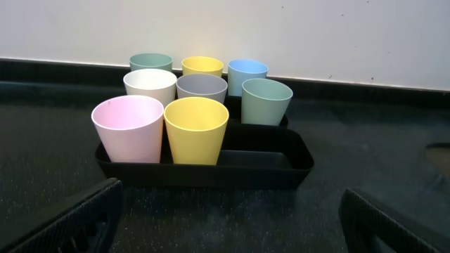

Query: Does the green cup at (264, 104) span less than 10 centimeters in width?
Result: yes
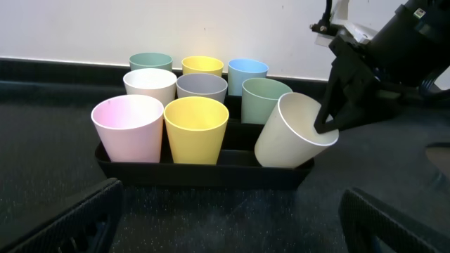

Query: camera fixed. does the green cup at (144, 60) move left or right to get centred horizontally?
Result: right
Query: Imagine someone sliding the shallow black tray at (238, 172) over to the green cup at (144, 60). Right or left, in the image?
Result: left
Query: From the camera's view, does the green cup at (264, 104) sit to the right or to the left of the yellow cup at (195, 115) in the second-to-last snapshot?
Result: right
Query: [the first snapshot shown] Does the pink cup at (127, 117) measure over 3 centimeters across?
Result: yes
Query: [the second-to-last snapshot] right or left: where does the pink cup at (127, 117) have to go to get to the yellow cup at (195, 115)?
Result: right
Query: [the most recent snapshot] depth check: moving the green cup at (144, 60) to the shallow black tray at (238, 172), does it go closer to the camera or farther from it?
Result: closer
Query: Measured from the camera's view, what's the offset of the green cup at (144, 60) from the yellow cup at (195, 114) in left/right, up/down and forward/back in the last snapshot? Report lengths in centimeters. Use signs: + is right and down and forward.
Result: [-10.8, -10.8, 12.4]
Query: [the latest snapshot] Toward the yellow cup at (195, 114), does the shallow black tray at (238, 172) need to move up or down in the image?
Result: up
